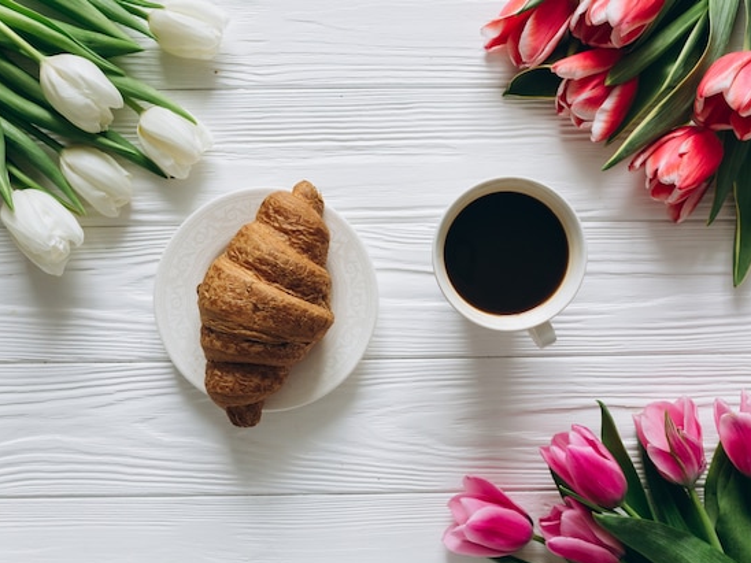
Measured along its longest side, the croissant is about 0.15 meters.
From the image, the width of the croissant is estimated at 0.08 meters.
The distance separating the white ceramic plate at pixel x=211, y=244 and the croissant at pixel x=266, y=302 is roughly 0.07 meters.
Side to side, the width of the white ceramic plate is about 0.14 meters.
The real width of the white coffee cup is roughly 0.09 meters.
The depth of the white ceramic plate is 0.73 meters.
